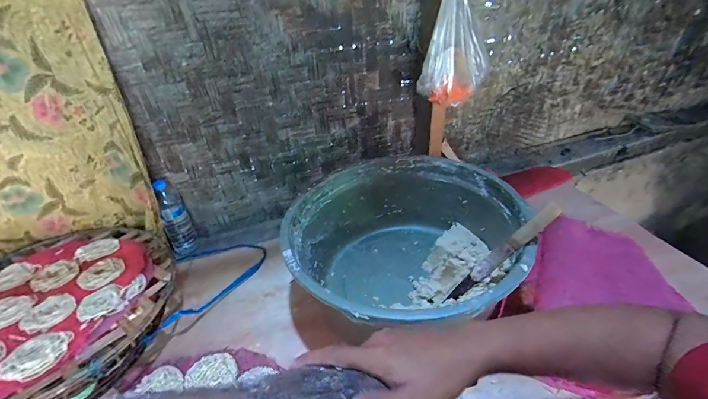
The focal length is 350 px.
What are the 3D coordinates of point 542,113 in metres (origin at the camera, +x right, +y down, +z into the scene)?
(0.602, -0.275, 1.101)

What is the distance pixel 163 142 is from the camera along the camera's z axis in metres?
0.852

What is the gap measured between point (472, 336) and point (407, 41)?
2.548 feet

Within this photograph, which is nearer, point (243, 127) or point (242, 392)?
point (242, 392)

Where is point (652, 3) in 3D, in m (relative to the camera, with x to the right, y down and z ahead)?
(0.881, -0.578, 1.019)

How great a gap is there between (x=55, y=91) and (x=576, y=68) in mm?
1316

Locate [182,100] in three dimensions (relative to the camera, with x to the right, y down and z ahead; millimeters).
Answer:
(-401, -232, 807)

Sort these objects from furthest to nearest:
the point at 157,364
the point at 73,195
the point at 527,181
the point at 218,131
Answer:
1. the point at 527,181
2. the point at 218,131
3. the point at 73,195
4. the point at 157,364

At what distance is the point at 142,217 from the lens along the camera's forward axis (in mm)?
792

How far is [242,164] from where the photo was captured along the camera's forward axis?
94.6 centimetres

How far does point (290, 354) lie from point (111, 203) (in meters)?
0.553

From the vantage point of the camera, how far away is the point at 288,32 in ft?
2.599

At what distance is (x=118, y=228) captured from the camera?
79.8 centimetres

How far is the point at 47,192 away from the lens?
710mm

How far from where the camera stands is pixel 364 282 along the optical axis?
0.693 m

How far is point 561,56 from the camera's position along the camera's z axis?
1028 millimetres

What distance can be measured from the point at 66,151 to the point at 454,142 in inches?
38.92

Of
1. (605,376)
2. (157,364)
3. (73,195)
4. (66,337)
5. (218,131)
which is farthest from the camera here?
(218,131)

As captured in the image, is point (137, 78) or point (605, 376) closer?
point (605, 376)

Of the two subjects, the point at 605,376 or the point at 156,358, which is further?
the point at 156,358

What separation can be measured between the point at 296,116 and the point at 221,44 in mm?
238

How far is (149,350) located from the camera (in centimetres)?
61.5

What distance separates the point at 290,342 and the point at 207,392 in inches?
14.99
